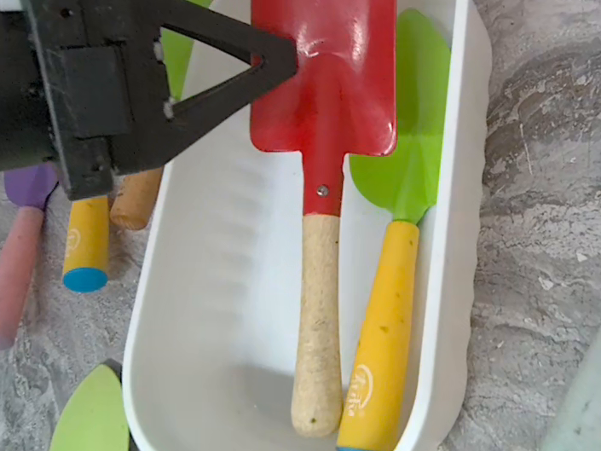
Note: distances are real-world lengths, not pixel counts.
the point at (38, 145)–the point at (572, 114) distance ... 0.220 m
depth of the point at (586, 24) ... 0.258 m
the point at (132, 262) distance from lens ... 0.428 m
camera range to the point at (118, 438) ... 0.384 m
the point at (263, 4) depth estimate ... 0.258 m
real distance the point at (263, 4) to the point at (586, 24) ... 0.156 m
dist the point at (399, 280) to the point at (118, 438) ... 0.212 m
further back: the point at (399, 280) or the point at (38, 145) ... The point at (399, 280)
